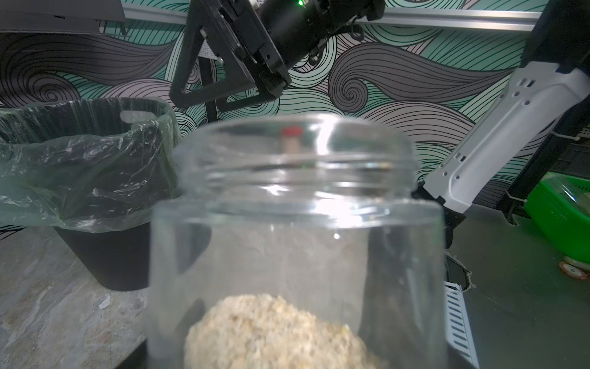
the spot at pixel (133, 61) vs the spot at pixel (531, 326) depth delta (mm):
231
the spot at pixel (424, 59) vs the spot at pixel (268, 51) depth delta (mm):
371
the spot at pixel (376, 114) vs the spot at pixel (243, 17) depth delta (mm):
479
depth at the spot at pixel (507, 186) (mm):
573
real distance the spot at pixel (424, 59) to the spot at pixel (243, 17) (mm):
570
distance the spot at pixel (376, 114) to the spot at pixel (507, 186) (mm):
401
